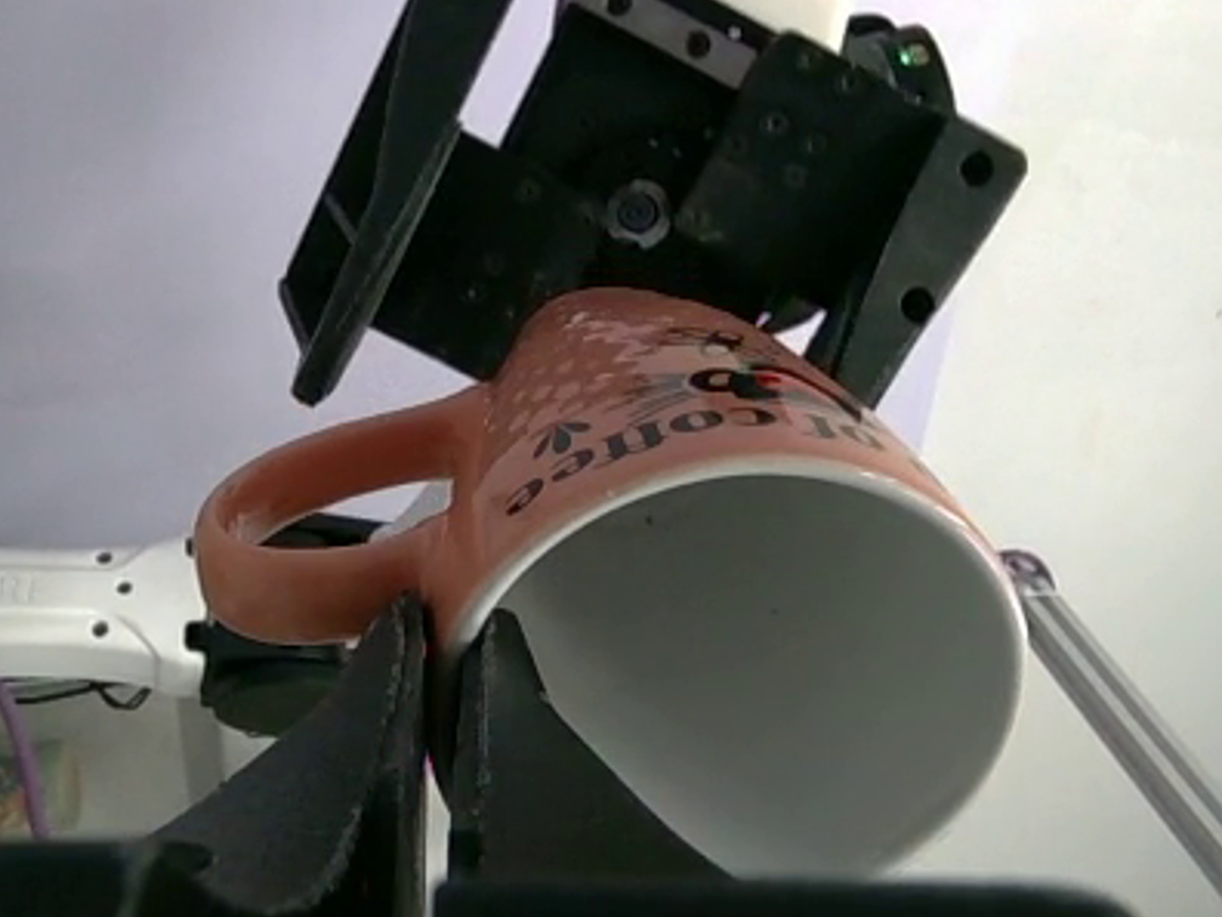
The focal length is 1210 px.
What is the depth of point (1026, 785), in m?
1.208
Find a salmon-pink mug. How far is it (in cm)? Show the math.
Pixel: (766, 612)
Edge pixels: (370, 418), (1009, 728)
Span in the image = √((1009 - 370)² + (728 - 418)²) = 710 px
Real span ≈ 9.8 cm
Distance = focal length × real span / span in the image = 1210 × 9.8 / 710 = 16.7 cm
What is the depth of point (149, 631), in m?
0.535
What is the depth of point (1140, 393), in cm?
100.1
